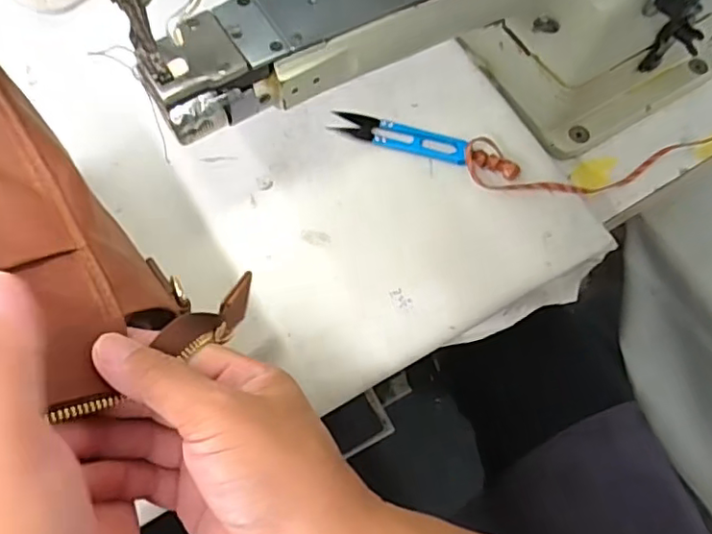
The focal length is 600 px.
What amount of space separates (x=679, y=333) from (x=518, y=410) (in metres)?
0.207

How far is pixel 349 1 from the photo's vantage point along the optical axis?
0.300 meters

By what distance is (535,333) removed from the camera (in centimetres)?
65.3

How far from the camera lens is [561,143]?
17.44 inches

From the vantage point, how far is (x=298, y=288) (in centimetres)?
38.5

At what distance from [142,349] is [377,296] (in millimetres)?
165

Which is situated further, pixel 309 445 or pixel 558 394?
pixel 558 394

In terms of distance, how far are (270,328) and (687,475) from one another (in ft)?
2.342

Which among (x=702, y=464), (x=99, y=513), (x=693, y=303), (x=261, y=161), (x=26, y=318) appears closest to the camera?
(x=26, y=318)

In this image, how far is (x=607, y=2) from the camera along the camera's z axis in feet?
1.110

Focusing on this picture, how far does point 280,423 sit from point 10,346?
100 millimetres

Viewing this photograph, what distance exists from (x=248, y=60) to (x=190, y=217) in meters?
0.150

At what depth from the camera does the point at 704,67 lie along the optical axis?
464 mm

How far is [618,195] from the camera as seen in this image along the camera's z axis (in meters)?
0.436

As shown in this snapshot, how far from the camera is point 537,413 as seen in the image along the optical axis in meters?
0.649

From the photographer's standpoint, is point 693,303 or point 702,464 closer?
point 693,303

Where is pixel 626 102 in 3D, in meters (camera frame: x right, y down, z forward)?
(0.202, -0.123, 0.450)

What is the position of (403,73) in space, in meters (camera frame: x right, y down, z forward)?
(0.035, -0.145, 0.450)

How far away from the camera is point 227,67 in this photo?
0.918 feet

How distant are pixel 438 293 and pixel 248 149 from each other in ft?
0.552

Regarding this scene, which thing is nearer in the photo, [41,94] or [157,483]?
[157,483]

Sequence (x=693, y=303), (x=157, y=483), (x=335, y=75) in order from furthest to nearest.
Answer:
(x=693, y=303) > (x=335, y=75) > (x=157, y=483)

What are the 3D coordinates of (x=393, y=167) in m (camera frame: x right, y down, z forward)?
(0.026, -0.069, 0.418)
